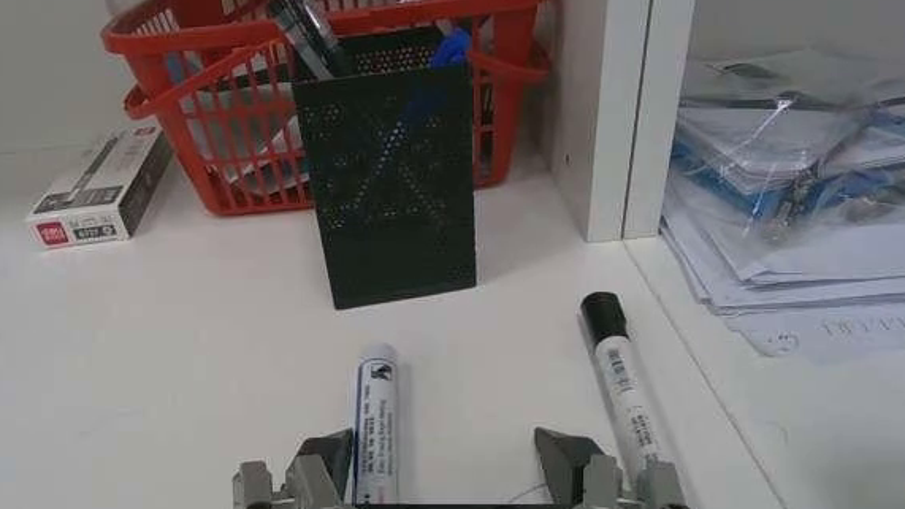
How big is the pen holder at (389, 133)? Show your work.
Physical size ~ 13.0 cm
Endpoints: (374, 35), (416, 295)
Apparent size = sqrt((416 - 374)**2 + (295 - 35)**2) = 263 px
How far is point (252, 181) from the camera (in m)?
0.379
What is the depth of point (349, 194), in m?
0.269
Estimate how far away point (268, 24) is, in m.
0.300
